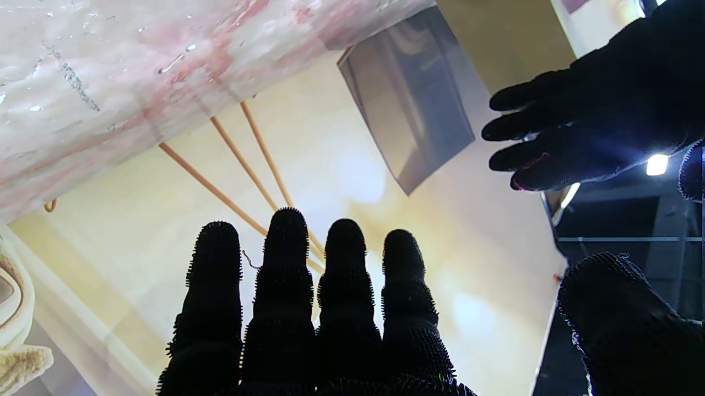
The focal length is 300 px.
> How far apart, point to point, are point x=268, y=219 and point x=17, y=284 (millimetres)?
366
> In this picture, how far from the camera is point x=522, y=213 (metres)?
1.111
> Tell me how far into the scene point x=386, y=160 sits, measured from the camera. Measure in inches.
30.6
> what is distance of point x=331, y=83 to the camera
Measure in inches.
26.9
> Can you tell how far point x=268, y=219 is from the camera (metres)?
0.601
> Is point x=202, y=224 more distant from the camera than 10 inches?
Yep
